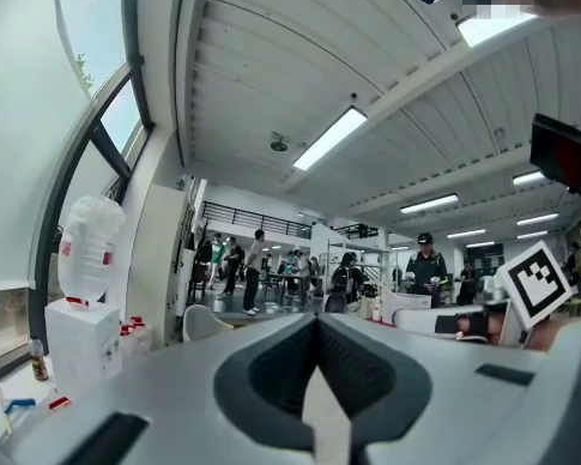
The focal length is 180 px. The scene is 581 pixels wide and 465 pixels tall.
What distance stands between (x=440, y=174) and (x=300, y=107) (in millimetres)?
2600

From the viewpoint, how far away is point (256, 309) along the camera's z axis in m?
3.312

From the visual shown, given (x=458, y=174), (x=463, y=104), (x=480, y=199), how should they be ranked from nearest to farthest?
(x=463, y=104), (x=458, y=174), (x=480, y=199)

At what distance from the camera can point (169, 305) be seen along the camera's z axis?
1791 millimetres

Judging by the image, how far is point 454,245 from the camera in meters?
4.293

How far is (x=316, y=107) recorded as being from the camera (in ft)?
5.629

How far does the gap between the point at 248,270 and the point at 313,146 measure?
238.7cm

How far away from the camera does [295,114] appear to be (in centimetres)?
186.2

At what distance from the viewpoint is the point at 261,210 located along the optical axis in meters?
5.799

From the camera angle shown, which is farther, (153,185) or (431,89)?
(153,185)

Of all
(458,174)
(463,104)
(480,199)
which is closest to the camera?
(463,104)

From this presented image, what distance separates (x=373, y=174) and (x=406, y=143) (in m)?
0.915

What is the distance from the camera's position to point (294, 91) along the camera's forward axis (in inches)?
61.50

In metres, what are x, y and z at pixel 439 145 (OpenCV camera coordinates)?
(1.983, -1.199, 1.800)

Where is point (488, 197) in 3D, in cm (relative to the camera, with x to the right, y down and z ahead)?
(438.8, -78.1, 258.0)

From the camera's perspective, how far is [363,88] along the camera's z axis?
4.463 feet

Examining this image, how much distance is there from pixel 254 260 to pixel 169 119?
8.248 feet

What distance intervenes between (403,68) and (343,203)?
3.297 m

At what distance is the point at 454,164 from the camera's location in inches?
80.49

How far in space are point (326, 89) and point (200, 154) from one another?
2.322 metres

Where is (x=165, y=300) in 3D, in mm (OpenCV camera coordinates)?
(-1279, 682, 1657)

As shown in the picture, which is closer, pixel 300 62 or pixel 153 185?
pixel 300 62

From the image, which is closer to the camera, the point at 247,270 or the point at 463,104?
the point at 463,104
